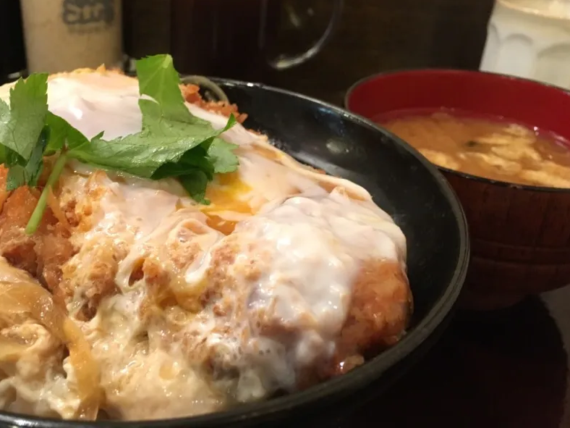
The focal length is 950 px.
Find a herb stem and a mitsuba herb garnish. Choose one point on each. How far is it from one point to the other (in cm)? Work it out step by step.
Herb stem: at (45, 195), depth ≈ 31.2 cm
Mitsuba herb garnish: at (124, 155), depth ≈ 31.8 cm
Difference in the image plane ≈ 2.8 cm
Depth difference = 31.8 − 31.2 = 0.6 cm
Total distance = √(difference in the image plane² + depth difference²) = √(2.8² + 0.6²) = 2.9 cm
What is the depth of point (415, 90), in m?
0.45
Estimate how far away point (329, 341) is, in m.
0.28
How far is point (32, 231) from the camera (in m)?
0.31
